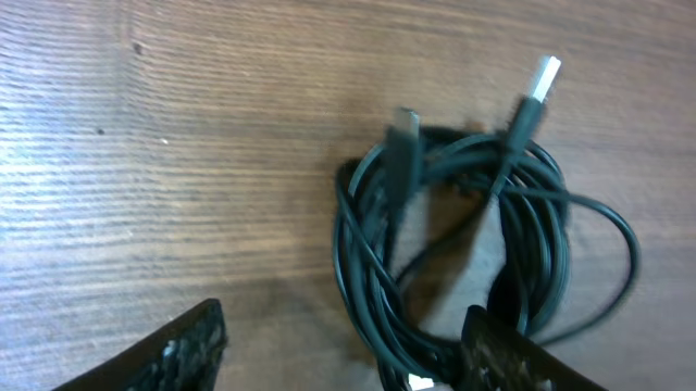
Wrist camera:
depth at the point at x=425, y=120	0.151 m
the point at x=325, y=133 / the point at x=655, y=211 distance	0.191 m
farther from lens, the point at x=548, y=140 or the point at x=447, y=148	the point at x=548, y=140
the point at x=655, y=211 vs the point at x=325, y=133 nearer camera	the point at x=325, y=133
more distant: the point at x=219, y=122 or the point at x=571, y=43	the point at x=571, y=43
